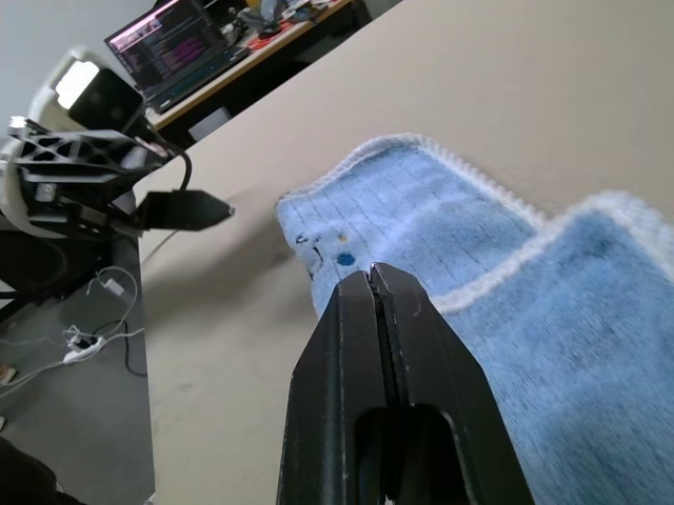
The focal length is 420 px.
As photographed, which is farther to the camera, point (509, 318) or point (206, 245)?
point (206, 245)

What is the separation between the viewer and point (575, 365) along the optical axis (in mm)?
128

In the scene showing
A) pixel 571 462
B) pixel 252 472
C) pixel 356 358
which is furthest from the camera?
pixel 252 472

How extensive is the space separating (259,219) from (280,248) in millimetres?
54

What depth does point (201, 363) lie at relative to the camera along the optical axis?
0.780 feet

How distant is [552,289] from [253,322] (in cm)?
15.7

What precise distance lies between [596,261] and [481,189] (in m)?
0.081

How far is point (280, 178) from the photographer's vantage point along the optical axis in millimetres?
367

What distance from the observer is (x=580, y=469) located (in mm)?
111

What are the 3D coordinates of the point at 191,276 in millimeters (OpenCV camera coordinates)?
(-108, 20, 316)

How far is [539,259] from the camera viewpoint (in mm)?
162

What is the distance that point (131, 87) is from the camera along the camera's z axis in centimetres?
27.4

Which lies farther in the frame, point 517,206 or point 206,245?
point 206,245

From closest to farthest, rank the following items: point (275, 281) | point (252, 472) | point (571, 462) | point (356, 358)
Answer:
1. point (356, 358)
2. point (571, 462)
3. point (252, 472)
4. point (275, 281)

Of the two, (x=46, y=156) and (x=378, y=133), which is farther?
(x=378, y=133)

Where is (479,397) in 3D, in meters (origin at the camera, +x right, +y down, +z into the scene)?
(0.022, 0.022, 0.061)

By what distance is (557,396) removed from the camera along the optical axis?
0.409ft

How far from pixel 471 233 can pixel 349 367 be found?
150mm

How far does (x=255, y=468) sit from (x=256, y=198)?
23.3cm

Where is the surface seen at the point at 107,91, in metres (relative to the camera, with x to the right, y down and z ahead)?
(-0.143, -0.101, 0.262)

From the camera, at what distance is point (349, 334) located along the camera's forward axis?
0.222ft

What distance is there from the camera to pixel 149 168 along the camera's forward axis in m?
0.217

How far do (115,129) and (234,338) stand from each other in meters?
0.160
